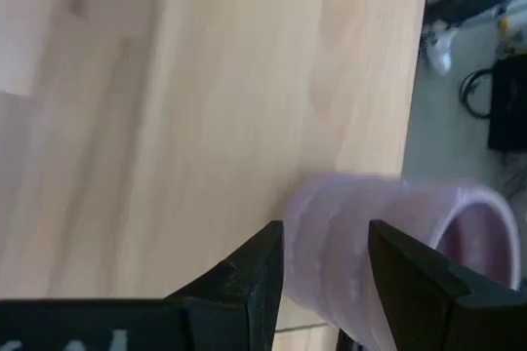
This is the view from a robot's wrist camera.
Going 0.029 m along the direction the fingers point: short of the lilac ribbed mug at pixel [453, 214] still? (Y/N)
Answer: N
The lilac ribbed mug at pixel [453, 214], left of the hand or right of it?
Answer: right
